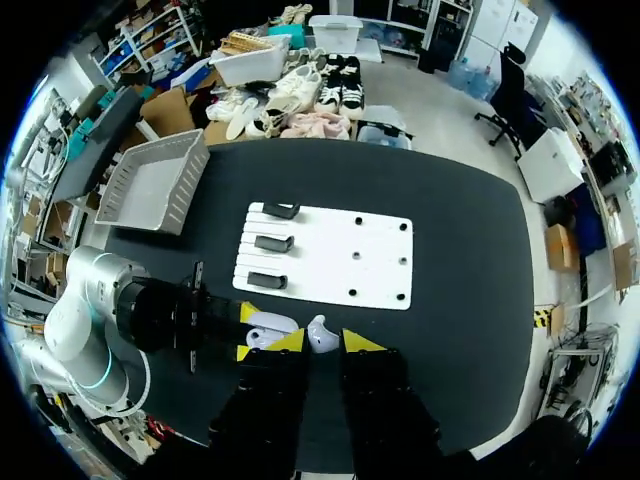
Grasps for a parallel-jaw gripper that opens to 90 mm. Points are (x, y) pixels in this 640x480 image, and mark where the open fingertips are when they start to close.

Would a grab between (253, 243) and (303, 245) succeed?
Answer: Yes

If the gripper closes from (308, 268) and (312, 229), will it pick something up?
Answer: No

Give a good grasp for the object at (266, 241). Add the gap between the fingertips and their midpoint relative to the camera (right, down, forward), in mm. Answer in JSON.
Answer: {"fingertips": [[275, 258], [279, 234]], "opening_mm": 42, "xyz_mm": [-78, -8, 341]}

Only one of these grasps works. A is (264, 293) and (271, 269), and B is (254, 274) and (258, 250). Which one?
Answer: A

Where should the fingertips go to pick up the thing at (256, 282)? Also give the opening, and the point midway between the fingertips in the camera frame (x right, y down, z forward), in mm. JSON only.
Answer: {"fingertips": [[269, 294], [272, 269]], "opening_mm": 41, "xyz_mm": [-86, 49, 327]}

